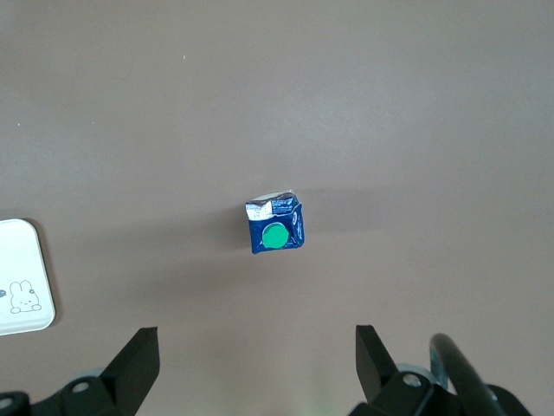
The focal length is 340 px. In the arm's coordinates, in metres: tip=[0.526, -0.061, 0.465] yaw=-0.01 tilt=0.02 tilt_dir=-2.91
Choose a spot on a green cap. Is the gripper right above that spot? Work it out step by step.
Green cap: at (273, 234)
Spot straight below the gripper: (272, 231)
Offset right in the image ≈ 0.001 m
Offset up in the image ≈ -0.004 m
Image right, in the arm's axes = (cos(yaw), sin(yaw)) = (cos(-0.01), sin(-0.01)) = (1.000, -0.010)
Image up, in the arm's axes = (-sin(yaw), cos(yaw)) = (0.010, 1.000)
Move = offset right * image right + offset up * image up = 0.001 * (1.000, -0.010) + (-0.004) * (0.010, 1.000) = (0.001, -0.004) m
Target = tip + move = (0.526, -0.061) + (0.001, -0.004) = (0.527, -0.065) m
Length of the move = sqrt(0.001^2 + (-0.004)^2) = 0.004 m
Lined up (within 0.02 m)? 0.004 < 0.02, so yes
